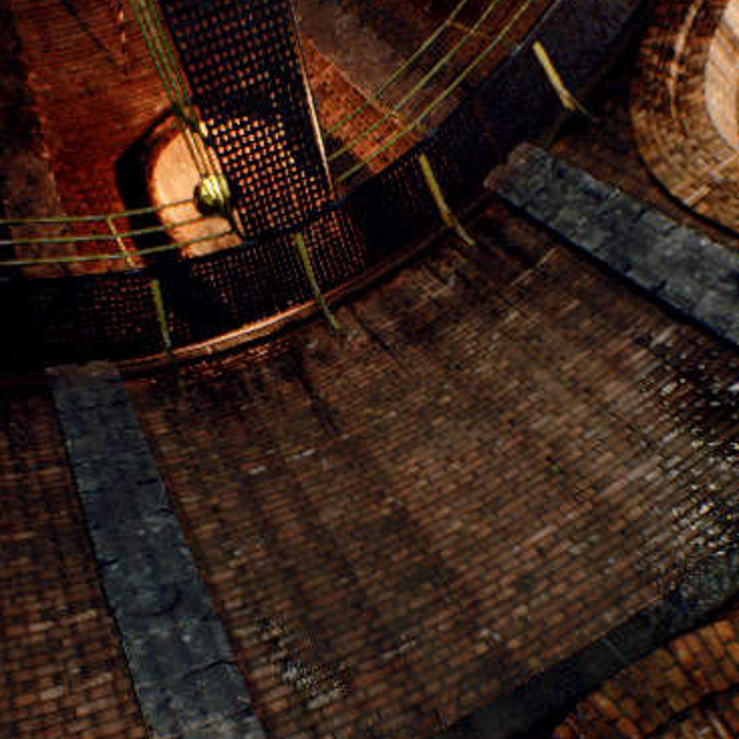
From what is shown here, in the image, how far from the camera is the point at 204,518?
18.0 ft

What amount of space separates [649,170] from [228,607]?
5837 millimetres

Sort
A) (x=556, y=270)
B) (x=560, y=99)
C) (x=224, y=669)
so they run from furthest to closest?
(x=560, y=99)
(x=556, y=270)
(x=224, y=669)

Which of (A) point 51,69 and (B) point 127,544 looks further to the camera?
(A) point 51,69

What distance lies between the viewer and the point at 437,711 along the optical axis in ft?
13.8

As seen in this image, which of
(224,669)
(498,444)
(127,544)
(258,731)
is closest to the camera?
(258,731)

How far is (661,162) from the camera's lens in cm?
686

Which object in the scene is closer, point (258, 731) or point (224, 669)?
point (258, 731)

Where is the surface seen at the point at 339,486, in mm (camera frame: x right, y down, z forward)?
(-283, 1103, 5819)

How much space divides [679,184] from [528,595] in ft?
14.1

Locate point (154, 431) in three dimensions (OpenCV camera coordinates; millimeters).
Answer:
(-2155, 656, 6333)

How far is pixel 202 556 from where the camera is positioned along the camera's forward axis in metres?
5.14

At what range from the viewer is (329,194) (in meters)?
7.16

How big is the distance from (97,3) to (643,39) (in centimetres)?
765

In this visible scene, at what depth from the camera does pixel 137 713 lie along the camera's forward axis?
156 inches

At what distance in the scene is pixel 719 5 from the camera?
7.26 meters

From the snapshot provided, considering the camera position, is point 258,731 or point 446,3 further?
point 446,3

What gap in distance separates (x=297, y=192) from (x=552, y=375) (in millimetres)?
3208

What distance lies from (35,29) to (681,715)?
37.3ft

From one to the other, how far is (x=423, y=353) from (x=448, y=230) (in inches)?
70.8

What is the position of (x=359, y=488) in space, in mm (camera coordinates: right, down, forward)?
(-97, 1115, 5788)

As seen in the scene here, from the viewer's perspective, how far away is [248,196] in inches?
265

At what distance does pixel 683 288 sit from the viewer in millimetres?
5996
